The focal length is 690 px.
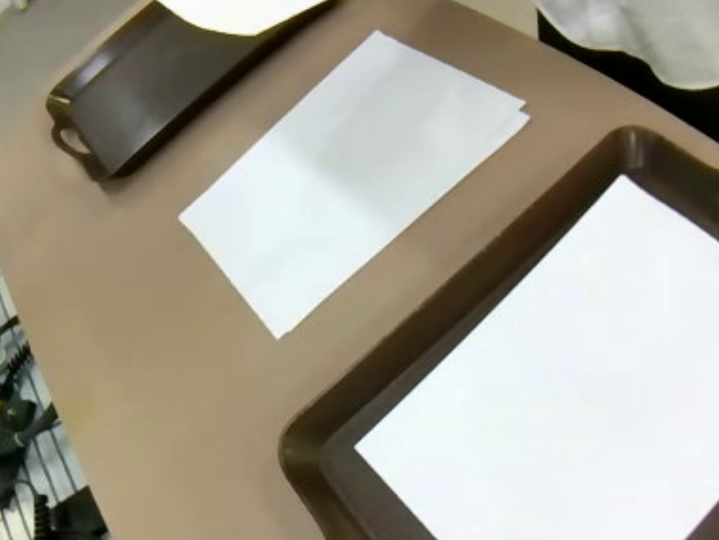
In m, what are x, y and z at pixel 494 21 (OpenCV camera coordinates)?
(0.144, -0.259, 0.674)

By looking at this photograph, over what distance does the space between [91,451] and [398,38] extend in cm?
52.3

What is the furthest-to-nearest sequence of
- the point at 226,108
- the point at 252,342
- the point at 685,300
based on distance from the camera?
1. the point at 226,108
2. the point at 252,342
3. the point at 685,300

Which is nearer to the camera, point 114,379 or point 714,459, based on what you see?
point 714,459

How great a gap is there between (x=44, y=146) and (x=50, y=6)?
3077mm

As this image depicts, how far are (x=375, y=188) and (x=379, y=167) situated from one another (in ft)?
0.081

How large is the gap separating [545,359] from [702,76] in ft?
1.414

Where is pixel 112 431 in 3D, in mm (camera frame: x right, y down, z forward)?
(-224, 144, 580)

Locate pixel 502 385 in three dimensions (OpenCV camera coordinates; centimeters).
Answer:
(10.1, 7.9, 46.9)

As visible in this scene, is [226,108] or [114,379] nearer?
[114,379]

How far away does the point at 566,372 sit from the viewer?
0.456 m

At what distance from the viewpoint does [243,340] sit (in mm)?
579

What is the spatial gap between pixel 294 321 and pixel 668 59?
0.496 meters

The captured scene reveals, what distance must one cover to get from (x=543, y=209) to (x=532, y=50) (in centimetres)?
21.0

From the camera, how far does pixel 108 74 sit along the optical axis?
2.965 ft

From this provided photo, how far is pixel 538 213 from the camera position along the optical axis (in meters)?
0.511

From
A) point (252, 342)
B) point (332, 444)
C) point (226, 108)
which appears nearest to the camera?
point (332, 444)

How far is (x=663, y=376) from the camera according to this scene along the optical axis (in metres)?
0.429

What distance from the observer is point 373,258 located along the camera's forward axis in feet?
1.881

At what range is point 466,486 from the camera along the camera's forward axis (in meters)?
0.440

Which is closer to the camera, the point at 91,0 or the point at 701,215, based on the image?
the point at 701,215

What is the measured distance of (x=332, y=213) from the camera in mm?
616

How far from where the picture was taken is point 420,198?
587mm
